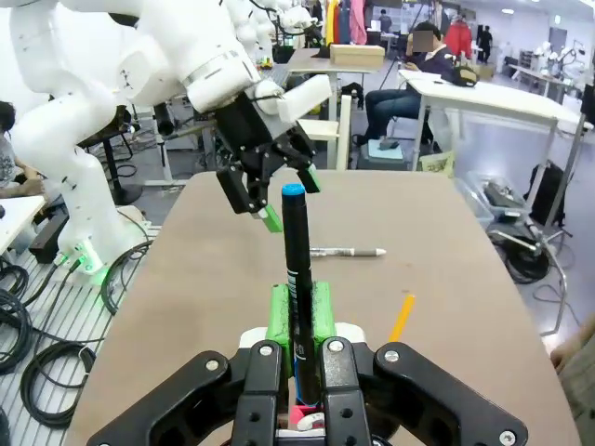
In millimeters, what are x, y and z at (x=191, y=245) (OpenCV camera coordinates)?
(-176, 25, 532)

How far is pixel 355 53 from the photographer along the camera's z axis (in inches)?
75.26

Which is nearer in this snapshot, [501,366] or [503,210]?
[501,366]

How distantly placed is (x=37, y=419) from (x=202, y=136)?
2.415 meters

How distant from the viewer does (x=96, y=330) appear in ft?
1.763

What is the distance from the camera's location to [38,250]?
0.649 metres

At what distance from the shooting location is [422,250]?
51.5cm

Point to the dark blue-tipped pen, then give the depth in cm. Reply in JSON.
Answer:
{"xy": [293, 242], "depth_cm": 12.7}

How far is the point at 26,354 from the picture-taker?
18.51 inches

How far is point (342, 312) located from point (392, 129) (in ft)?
9.437

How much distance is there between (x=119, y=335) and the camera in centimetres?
38.4

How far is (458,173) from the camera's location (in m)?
2.581

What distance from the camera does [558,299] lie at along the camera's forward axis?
4.756ft

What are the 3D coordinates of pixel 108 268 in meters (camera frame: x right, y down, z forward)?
(-0.416, 0.085, 0.653)

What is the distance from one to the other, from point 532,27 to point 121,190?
6712 mm

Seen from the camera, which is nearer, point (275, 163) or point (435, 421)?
point (435, 421)

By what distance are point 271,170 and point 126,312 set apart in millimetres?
278

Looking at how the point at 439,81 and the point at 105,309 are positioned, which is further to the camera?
the point at 439,81
